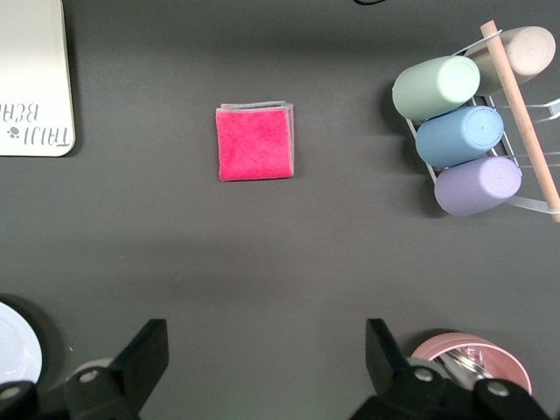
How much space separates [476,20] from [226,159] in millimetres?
441

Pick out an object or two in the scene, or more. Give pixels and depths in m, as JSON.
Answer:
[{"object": "pink bowl", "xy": [504, 363], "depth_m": 0.553}]

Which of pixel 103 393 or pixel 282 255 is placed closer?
pixel 103 393

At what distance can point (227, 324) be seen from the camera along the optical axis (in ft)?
2.020

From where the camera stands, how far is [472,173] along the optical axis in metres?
0.424

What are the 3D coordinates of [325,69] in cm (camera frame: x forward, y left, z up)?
(53.3, -6.8, 22.4)

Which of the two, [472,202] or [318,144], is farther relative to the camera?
[318,144]

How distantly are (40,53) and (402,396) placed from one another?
688 millimetres

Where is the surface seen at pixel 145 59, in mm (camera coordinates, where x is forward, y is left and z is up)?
(538, 220, 243)

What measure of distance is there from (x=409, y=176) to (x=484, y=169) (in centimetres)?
15.5

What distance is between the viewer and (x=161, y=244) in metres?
0.593

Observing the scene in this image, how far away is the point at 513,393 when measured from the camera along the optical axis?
0.092 metres

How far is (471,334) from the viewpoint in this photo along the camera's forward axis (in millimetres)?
606

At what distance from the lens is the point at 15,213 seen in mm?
593

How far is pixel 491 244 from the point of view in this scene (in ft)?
1.890

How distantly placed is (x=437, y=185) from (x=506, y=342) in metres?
0.340

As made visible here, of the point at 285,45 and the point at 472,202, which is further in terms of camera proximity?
the point at 285,45

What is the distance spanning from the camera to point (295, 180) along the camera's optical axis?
22.27 inches
